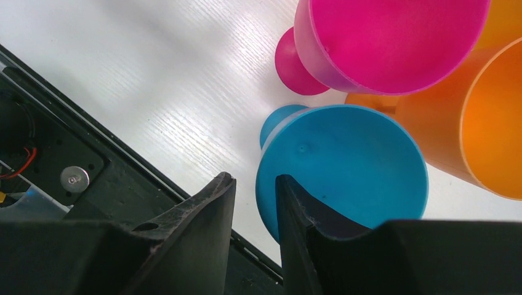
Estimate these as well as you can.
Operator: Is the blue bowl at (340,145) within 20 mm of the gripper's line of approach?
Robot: No.
